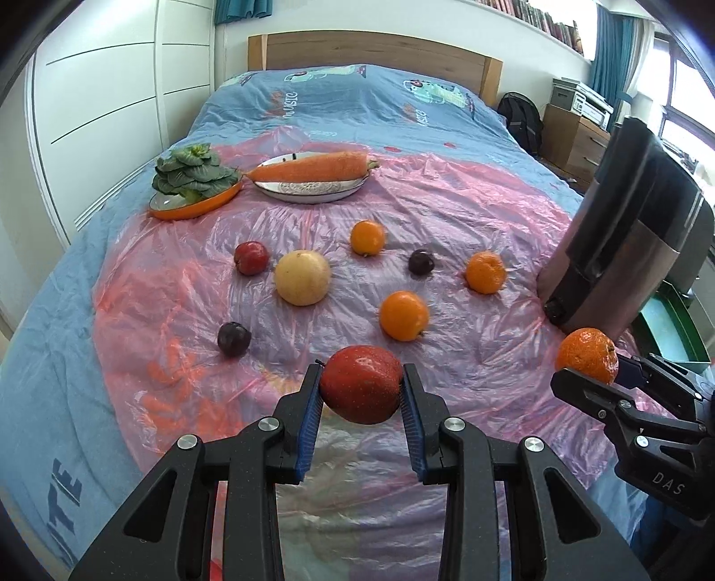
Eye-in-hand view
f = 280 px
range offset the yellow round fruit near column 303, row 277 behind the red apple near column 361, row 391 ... 127 mm
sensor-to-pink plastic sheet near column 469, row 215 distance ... 355 mm
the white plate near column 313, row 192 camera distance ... 368 mm
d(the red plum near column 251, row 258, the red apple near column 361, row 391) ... 197 mm
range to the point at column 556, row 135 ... 1229 mm
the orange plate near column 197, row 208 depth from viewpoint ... 328 mm
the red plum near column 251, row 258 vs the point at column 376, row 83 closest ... the red plum near column 251, row 258
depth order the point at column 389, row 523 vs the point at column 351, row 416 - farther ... the point at column 389, row 523
